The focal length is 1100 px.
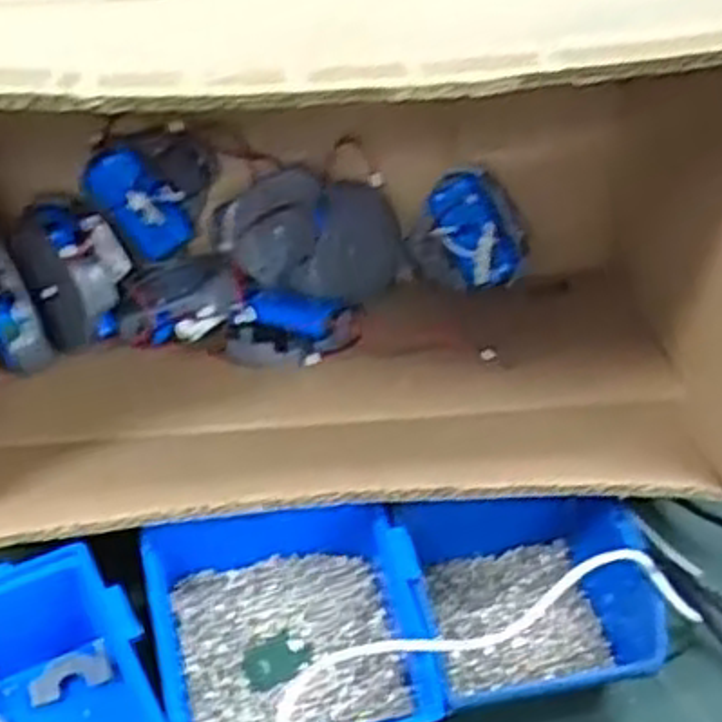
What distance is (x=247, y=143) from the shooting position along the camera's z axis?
2.400 ft

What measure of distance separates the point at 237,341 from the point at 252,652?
21.5 cm

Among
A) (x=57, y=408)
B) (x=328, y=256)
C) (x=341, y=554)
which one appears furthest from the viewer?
(x=328, y=256)

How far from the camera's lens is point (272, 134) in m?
0.746

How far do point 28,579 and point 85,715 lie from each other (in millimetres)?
71

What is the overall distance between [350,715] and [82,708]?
13.3cm

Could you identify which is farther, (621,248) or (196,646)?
(621,248)

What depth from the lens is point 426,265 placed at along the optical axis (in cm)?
74.8

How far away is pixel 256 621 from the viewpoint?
1.733 feet

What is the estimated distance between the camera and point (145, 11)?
0.574 m

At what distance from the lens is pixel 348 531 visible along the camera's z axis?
56.1 cm

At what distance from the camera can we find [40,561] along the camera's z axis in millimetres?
522

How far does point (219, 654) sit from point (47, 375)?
228 mm

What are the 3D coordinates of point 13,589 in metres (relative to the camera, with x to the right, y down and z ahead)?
(-0.164, 0.109, 0.518)

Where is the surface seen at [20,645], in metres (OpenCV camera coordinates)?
(-0.165, 0.138, 0.528)

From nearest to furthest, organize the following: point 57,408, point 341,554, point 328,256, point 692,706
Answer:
1. point 692,706
2. point 341,554
3. point 57,408
4. point 328,256

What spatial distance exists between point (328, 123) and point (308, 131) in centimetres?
1.4

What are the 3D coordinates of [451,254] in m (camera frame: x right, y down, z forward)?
(0.059, -0.067, 0.729)

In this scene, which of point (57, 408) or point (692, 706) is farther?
point (57, 408)

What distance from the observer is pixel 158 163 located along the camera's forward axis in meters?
0.724

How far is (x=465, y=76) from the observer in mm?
430

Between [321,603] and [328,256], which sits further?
[328,256]

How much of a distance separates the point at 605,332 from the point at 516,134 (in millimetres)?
146
